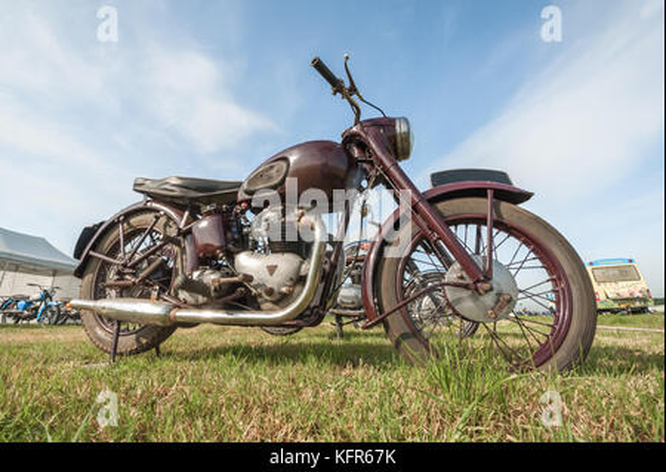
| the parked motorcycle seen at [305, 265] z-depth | 1.36 m |
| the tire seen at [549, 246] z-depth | 1.20 m |
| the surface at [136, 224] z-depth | 1.82 m |
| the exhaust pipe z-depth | 1.29 m |
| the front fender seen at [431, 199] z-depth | 1.34 m |
